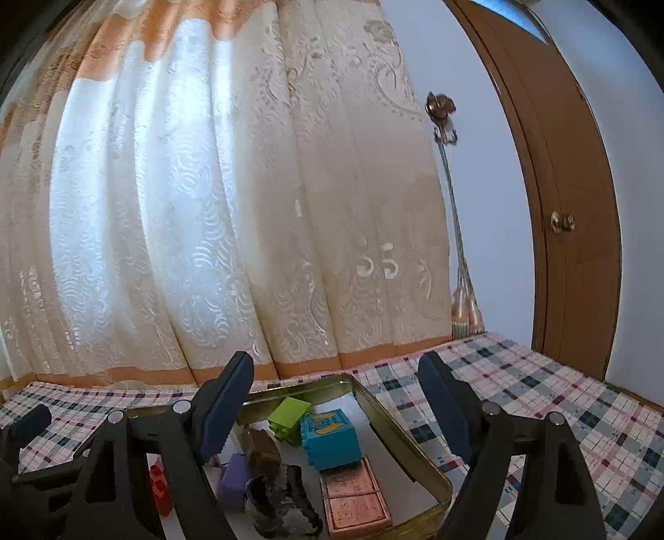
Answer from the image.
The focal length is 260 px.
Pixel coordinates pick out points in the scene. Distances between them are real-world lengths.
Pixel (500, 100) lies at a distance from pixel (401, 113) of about 427 millimetres.
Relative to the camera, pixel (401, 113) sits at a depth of 318 millimetres.
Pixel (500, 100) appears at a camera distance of 434 millimetres.
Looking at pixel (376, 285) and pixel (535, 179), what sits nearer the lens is pixel (376, 285).
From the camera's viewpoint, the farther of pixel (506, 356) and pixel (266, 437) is pixel (506, 356).
